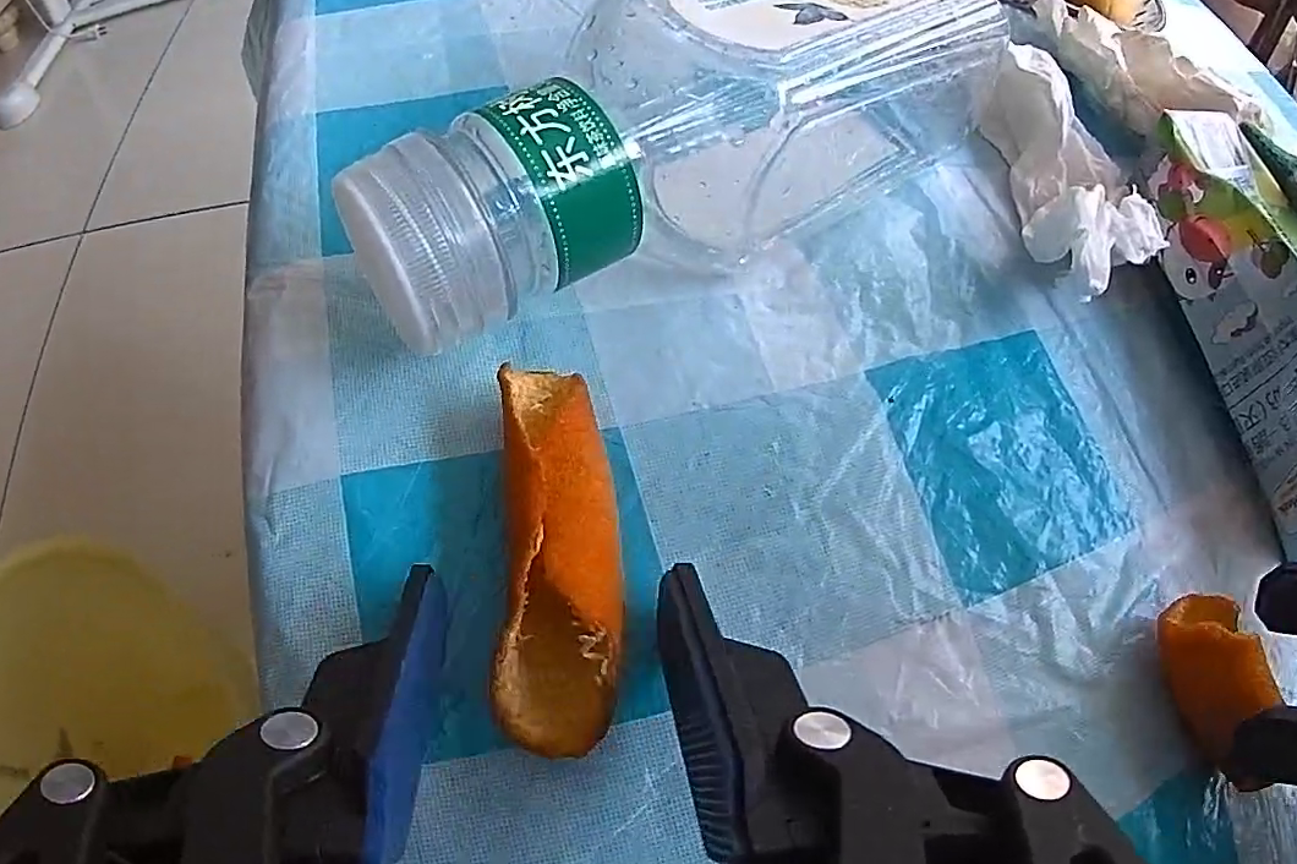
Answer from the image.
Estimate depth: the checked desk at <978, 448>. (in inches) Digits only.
5.6

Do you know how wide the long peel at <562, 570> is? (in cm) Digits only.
1.8

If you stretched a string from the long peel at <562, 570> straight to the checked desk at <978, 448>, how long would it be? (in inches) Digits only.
3.8

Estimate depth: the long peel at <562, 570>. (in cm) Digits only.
11.1

